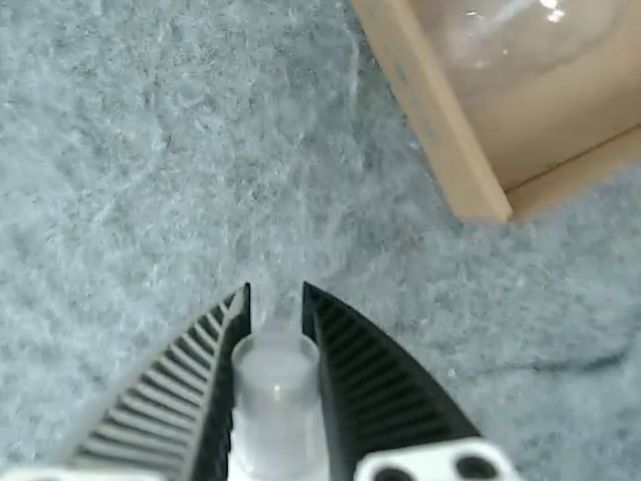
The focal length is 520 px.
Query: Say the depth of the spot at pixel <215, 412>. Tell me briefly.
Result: Around 9.3 cm.
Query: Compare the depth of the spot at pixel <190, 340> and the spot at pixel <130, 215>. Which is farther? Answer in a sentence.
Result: The spot at pixel <130, 215> is further.
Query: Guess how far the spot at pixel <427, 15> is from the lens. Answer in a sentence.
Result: I'd estimate 21.5 cm.
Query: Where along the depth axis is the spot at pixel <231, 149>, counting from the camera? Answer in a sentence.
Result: The camera is 21.1 cm from the spot at pixel <231, 149>.
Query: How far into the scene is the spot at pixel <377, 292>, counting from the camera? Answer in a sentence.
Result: Its depth is about 20.9 cm.
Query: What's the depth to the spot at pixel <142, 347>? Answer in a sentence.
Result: It's 21.1 cm away.
